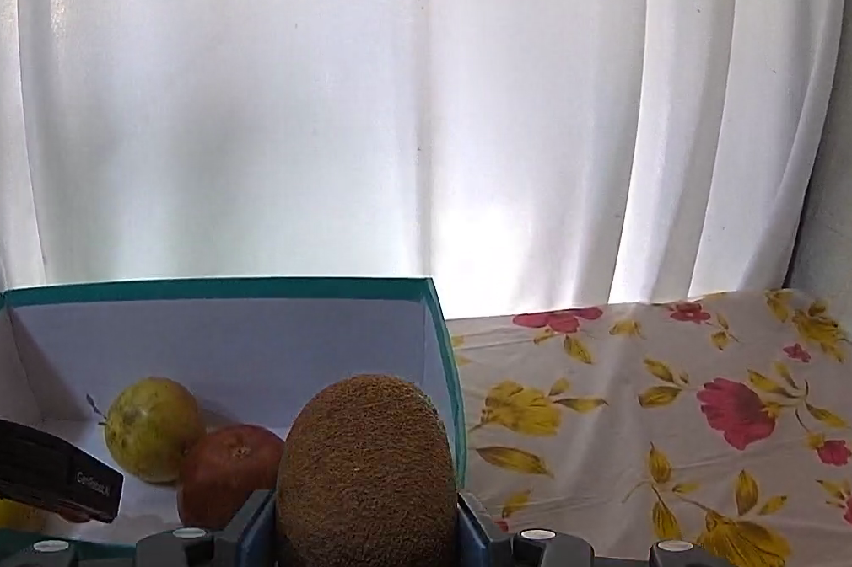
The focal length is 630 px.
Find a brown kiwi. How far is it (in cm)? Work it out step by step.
Location: (366, 501)
Edges: (277, 502), (456, 502)
Apparent size = 456 − 277 = 179 px
True size ≈ 3.4 cm
Distance from the camera = focal length × true size ÷ apparent size = 630 × 3.4 ÷ 179 = 12.0 cm
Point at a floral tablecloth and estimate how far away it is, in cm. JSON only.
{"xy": [731, 446], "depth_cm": 38.3}
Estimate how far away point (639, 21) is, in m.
0.409
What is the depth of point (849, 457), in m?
0.358
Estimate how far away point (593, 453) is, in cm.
38.7
